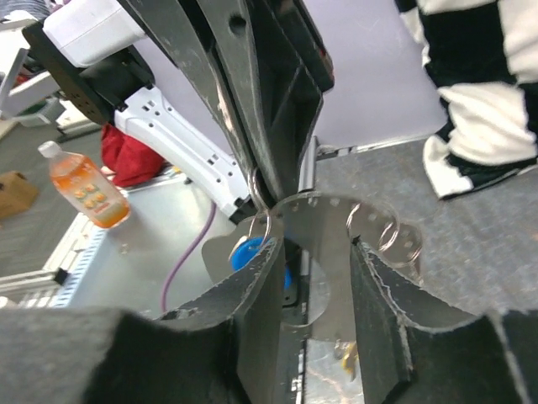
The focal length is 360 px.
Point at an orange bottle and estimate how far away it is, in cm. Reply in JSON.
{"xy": [81, 183], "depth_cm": 70.0}
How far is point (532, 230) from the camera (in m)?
0.51
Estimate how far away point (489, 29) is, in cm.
45.2
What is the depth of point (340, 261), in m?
0.16
